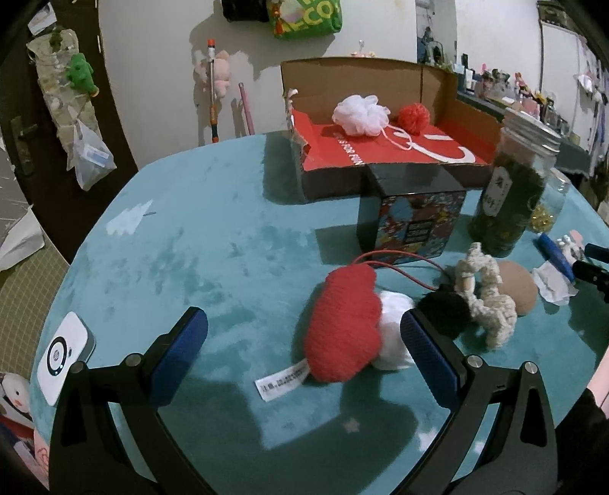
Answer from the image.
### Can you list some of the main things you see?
Red plush item, open cardboard box, small dark patterned box, glass jars, white pouf, blue-green table

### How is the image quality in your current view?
The picture is reasonably clear and lit well enough to see the table, with soft shadows and some wide-angle distortion.

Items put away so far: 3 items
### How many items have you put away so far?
I have put away 3 items so far.

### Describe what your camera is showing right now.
My gripper is open over a blue-green table that holds a red plush item with a white tag, a small dark patterned box, glass jars and an open cardboard box with a red interior.

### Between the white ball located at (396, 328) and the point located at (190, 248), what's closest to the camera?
the white ball

